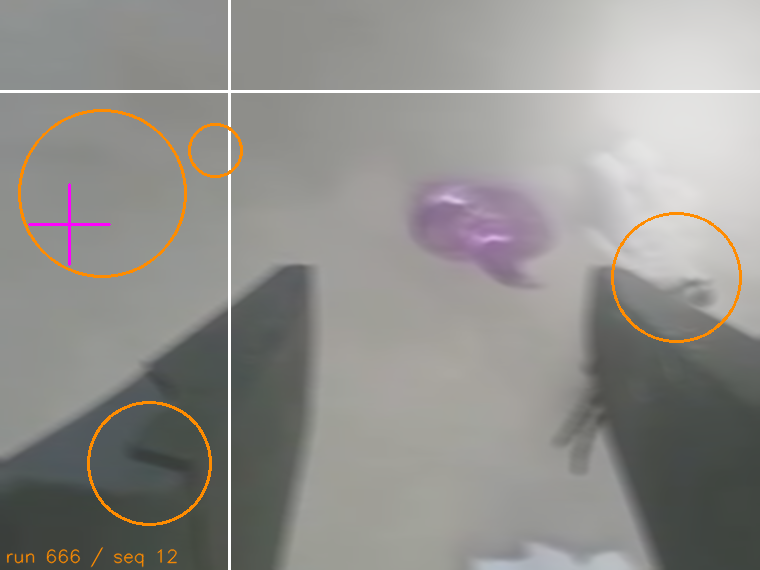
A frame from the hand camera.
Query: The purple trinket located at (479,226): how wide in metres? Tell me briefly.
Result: To fit around the purple trinket located at (479,226), the fingers should spread 0.015 meters.
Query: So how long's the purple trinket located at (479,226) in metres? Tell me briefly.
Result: Taking its longest dimension, the purple trinket located at (479,226) measures about 0.025 meters.
